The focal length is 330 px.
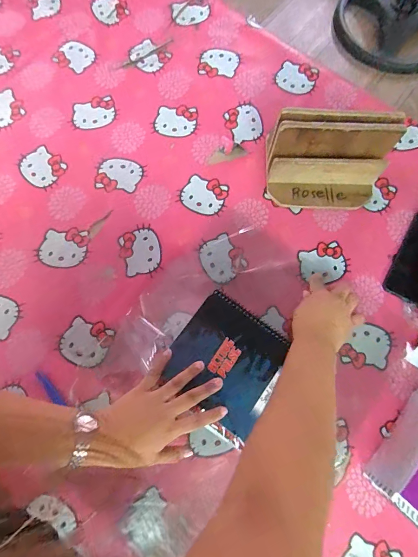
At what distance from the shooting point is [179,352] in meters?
0.468

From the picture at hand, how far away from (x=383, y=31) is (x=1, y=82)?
1115 mm

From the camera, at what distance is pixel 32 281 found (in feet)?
1.826

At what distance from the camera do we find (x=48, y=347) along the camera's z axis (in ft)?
1.724

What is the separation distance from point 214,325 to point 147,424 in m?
0.156

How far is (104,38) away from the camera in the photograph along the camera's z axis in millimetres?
690

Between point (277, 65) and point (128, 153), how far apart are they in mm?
349

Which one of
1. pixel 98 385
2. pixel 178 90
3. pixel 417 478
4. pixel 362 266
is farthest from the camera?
pixel 178 90

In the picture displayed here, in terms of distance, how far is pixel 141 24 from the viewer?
2.298 ft

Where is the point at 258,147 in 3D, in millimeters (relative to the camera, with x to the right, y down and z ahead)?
(93, -246, 621)

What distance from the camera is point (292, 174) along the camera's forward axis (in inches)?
22.30

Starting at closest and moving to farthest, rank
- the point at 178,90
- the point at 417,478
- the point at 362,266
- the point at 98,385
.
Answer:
the point at 417,478 → the point at 98,385 → the point at 362,266 → the point at 178,90

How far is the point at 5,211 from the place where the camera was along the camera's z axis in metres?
0.584

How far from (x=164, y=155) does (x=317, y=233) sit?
0.314 meters

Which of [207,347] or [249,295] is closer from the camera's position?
[207,347]

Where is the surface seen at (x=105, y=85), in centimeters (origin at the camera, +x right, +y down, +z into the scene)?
(-20.3, -37.9, 65.4)

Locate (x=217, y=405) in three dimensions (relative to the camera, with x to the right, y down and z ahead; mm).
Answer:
(11, 172, 450)

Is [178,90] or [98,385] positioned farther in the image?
[178,90]

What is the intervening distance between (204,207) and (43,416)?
1.310 feet

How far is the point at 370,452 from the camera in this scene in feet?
1.606

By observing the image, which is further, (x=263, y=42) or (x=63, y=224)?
(x=263, y=42)

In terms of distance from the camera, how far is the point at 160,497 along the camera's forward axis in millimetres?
472

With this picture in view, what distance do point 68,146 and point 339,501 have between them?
73.1 centimetres
